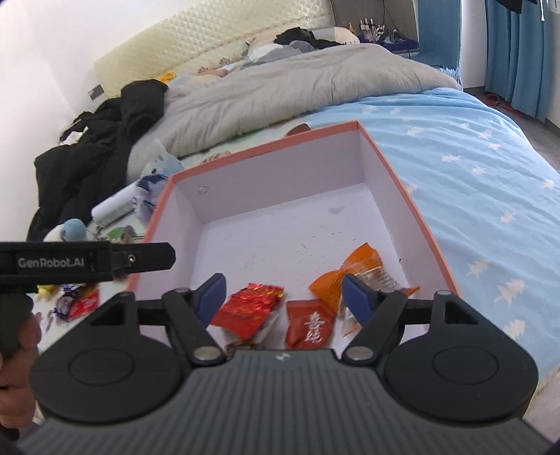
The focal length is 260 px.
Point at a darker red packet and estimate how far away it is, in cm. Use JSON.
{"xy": [310, 325], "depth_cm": 26.1}
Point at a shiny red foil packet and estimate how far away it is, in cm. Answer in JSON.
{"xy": [250, 306], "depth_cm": 27.0}
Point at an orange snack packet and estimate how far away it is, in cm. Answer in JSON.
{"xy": [331, 286], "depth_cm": 27.3}
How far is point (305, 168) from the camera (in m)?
0.385
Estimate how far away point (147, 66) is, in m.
1.422
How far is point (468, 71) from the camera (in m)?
1.351
